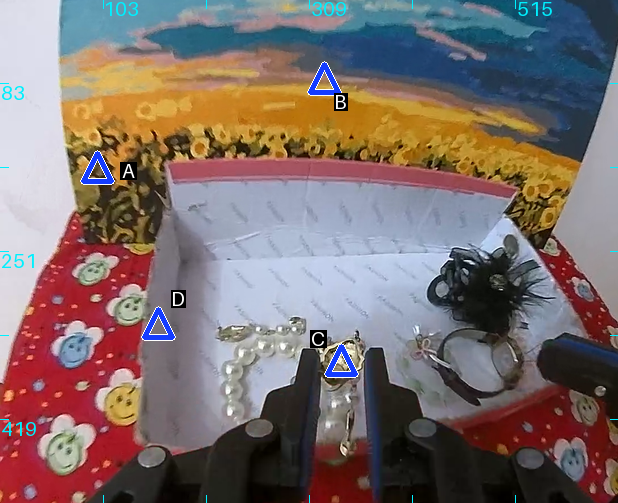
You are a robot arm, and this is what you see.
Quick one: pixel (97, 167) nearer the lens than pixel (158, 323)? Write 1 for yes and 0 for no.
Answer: 0
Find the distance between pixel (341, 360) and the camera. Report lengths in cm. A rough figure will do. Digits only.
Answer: 13
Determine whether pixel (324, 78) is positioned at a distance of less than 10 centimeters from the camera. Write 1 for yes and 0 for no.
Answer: 0
